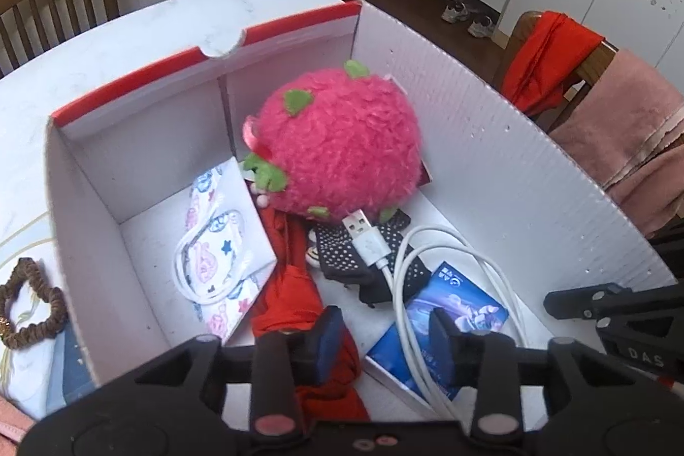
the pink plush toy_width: 0.084 metres
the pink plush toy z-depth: 0.162 metres
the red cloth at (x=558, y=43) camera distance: 0.463 metres
